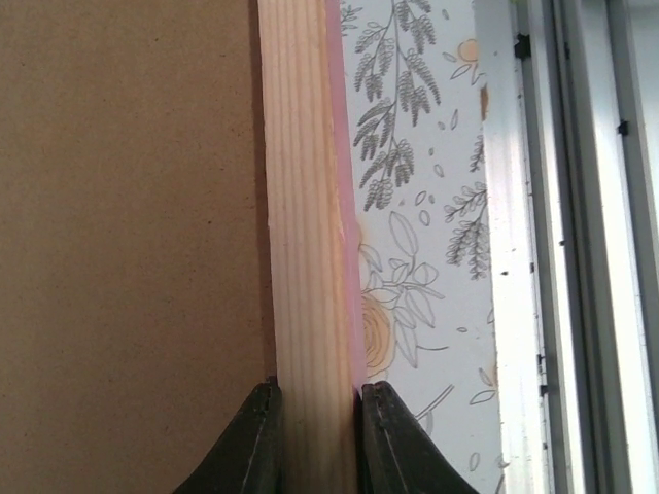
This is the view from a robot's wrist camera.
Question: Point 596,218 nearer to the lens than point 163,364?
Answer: nope

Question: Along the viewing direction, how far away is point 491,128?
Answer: 192 millimeters

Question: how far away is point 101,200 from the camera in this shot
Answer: 112 millimeters

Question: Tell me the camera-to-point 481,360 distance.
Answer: 177 millimeters

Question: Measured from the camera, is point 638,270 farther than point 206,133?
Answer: yep

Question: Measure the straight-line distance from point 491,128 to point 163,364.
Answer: 160 millimeters

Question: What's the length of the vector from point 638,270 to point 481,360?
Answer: 70 millimeters

